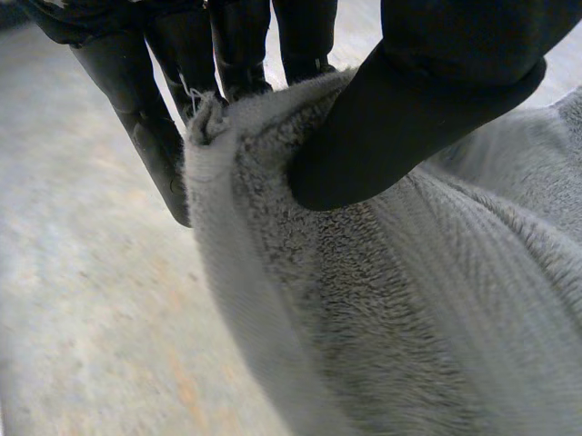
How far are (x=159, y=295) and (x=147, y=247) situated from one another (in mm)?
95

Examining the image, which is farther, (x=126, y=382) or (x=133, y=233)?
(x=133, y=233)

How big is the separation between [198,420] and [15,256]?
0.434 m

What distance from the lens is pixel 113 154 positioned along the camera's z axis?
731mm

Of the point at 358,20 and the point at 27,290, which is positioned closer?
the point at 27,290

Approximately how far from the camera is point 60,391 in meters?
0.484

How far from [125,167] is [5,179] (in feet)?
0.802

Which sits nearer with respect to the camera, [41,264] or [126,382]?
[126,382]

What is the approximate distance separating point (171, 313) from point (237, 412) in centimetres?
17.4

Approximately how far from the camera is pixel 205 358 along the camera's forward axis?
49.6 cm

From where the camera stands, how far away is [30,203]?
0.673m

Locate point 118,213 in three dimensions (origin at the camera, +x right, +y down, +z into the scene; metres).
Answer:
(-0.314, -0.013, 0.645)

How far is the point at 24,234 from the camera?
63.2 centimetres

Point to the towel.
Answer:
(382, 301)

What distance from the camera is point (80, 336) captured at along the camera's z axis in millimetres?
524

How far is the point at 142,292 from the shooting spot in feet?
1.828

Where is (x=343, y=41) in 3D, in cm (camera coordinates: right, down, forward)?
(13.4, -47.1, 92.9)

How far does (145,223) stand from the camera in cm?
63.1
